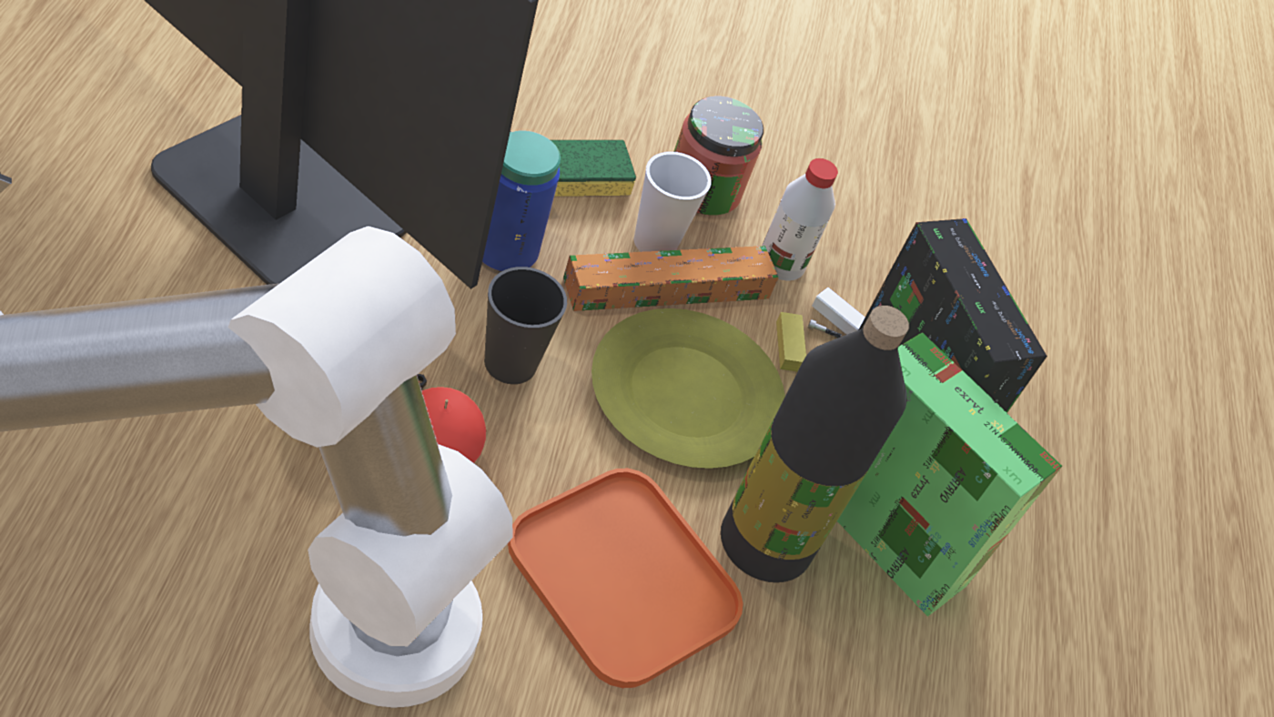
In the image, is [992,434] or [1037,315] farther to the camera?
[1037,315]

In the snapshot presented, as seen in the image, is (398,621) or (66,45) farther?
(66,45)

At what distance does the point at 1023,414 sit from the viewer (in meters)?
1.48

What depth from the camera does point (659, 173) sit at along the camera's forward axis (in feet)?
4.81

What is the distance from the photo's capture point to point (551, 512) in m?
1.27

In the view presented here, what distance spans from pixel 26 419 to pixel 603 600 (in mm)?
494

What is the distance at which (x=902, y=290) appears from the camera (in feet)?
4.35

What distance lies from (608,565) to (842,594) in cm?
21.4

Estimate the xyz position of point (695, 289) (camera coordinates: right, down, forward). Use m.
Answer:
(0.059, -0.069, 1.448)

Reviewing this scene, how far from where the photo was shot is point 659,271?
1435 millimetres

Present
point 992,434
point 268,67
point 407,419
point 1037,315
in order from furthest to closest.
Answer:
1. point 1037,315
2. point 268,67
3. point 992,434
4. point 407,419

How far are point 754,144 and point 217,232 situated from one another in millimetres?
545

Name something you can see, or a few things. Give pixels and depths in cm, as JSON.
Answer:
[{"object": "sponge", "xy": [594, 167], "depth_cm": 151.9}, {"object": "bottle", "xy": [817, 449], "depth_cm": 113.0}]

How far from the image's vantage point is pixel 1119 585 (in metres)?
1.36

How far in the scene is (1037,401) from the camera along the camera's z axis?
4.893 feet

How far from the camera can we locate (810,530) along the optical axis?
121.2 cm

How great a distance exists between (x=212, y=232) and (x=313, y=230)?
0.09 m

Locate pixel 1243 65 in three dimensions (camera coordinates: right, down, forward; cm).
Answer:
(83.8, -40.6, 198.8)
